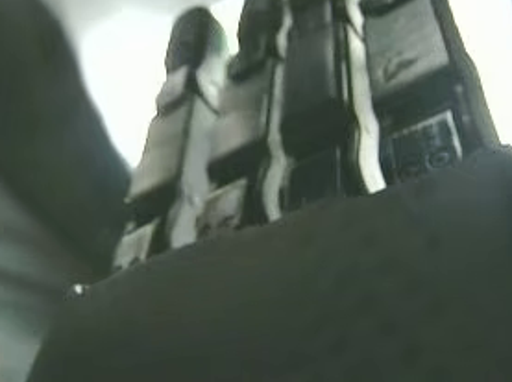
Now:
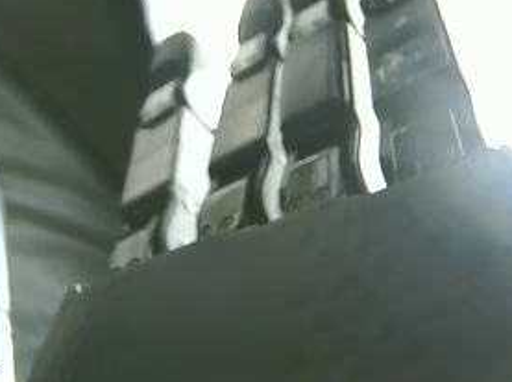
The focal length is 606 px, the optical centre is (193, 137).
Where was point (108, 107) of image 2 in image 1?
[48, 162]
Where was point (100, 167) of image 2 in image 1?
[44, 220]
